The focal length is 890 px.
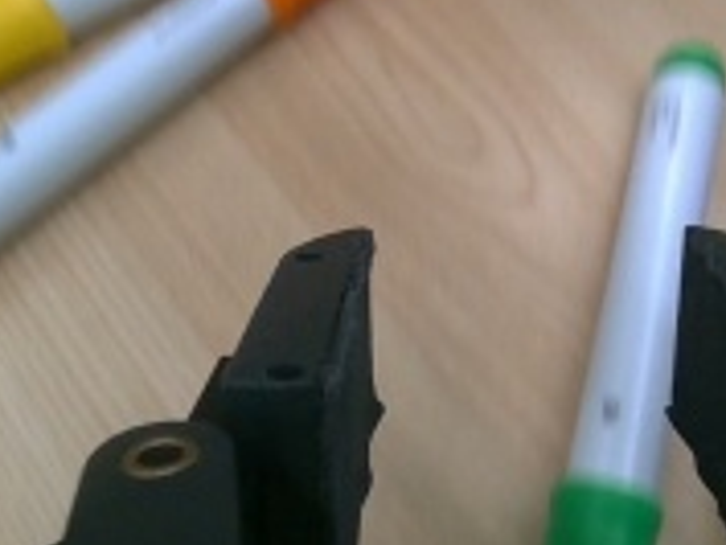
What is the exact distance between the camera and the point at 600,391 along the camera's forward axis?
0.143 meters

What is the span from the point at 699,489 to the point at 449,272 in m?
0.057

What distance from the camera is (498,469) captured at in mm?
149

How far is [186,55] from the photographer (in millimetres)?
171

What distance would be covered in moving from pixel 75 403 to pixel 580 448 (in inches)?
3.33

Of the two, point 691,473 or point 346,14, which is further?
point 346,14

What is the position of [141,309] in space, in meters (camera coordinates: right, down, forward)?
(-0.039, 0.006, 0.163)

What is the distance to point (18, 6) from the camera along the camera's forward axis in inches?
6.82

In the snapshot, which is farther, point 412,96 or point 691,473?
point 412,96

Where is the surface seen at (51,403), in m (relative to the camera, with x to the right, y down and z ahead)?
(-0.052, 0.022, 0.157)

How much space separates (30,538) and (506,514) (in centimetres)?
7.6

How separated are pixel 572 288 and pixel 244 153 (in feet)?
0.223

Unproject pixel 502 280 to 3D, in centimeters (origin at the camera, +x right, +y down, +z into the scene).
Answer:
(2.6, 0.1, 16.3)

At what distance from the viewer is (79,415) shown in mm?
156

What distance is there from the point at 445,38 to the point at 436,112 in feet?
0.061

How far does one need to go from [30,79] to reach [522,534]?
129mm

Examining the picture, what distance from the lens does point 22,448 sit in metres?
0.154

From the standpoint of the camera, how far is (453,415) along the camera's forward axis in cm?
15.3

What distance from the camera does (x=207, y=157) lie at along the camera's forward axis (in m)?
0.175

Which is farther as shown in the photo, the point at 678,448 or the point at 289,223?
the point at 289,223

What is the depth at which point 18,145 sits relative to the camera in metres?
0.161
